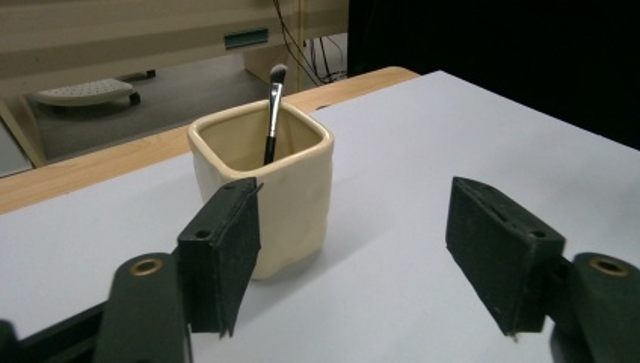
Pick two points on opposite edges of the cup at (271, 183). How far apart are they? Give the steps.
True span ≈ 12.5 cm
Opposite edges: (251, 103), (291, 263)
Span in pixels = √((291 - 251)² + (263 - 103)²) = 165 px
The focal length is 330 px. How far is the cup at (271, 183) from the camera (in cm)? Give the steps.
Distance = focal length · true span / span in pixels = 330 · 12.5 / 165 = 25.0 cm
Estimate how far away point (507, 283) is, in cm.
7.3
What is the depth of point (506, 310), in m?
0.074
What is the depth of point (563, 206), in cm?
33.4
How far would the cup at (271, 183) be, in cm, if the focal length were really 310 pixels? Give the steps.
Distance = focal length · true span / span in pixels = 310 · 12.5 / 165 = 23.5 cm
